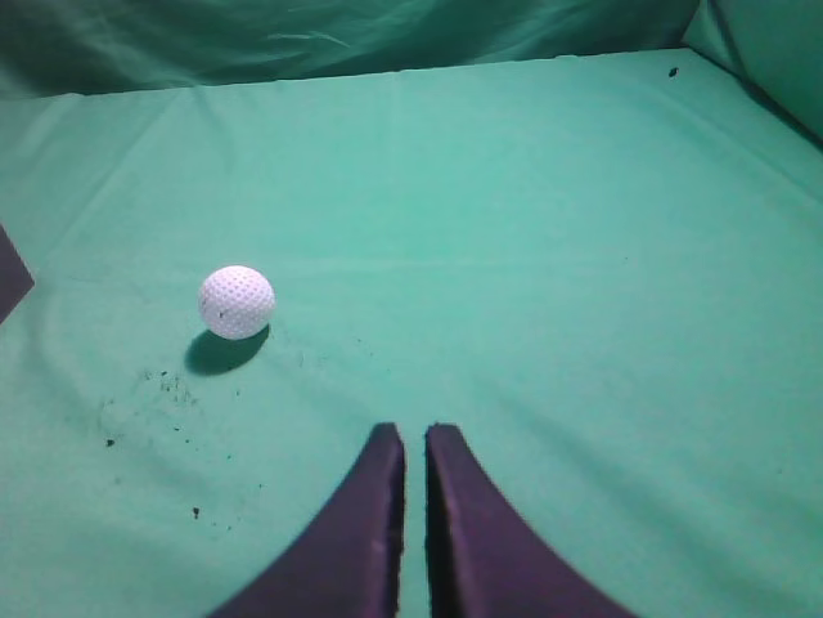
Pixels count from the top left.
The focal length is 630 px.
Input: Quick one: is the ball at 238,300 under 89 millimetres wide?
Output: yes
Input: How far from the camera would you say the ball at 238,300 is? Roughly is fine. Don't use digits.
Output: three hundred twenty-two millimetres
